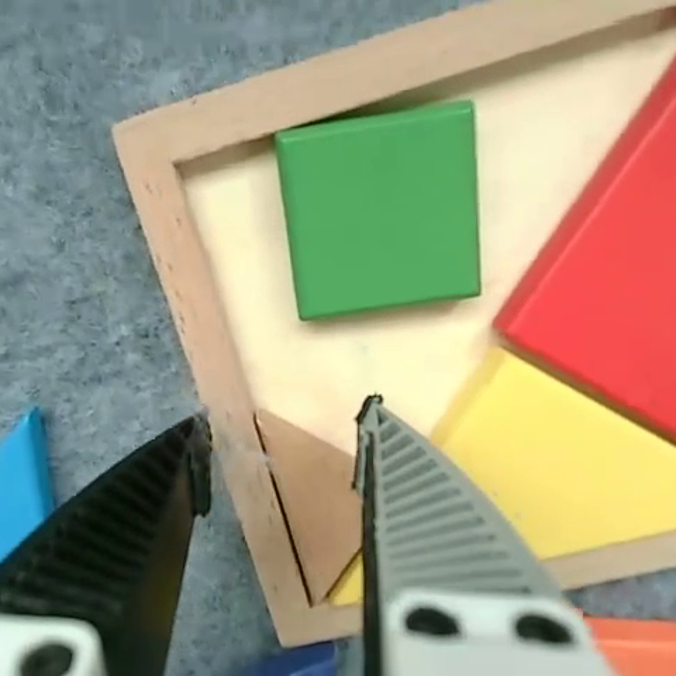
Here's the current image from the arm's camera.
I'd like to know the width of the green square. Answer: approximately 3.5 cm
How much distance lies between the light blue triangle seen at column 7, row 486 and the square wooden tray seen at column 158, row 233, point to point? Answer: approximately 6.6 cm
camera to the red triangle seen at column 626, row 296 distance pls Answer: approximately 12.1 cm
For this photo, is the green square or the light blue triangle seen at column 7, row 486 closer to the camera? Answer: the green square
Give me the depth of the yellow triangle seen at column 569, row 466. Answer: approximately 13.2 cm
